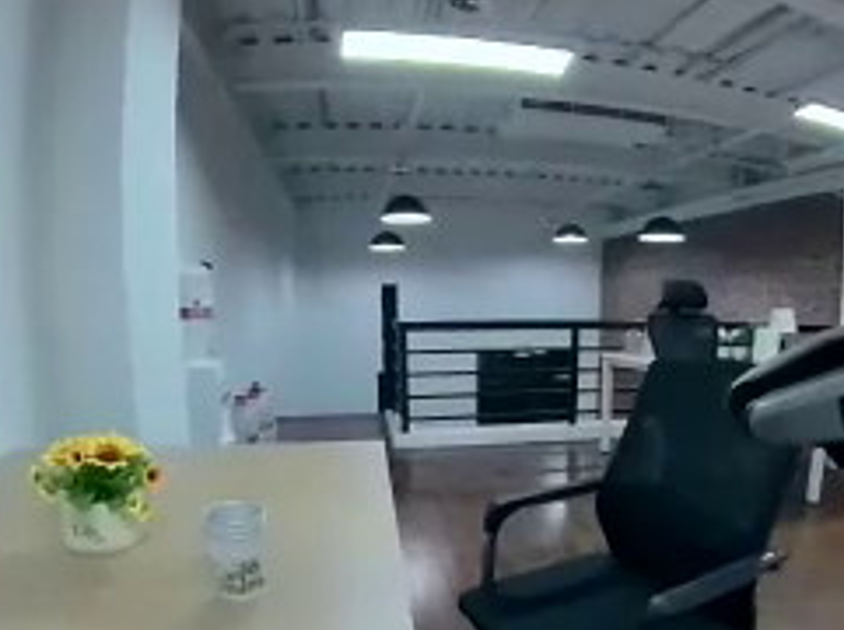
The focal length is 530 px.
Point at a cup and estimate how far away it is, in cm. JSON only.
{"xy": [239, 547], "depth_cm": 58.5}
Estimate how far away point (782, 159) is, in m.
4.422
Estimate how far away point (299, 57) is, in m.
3.314
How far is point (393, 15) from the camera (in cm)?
294.3
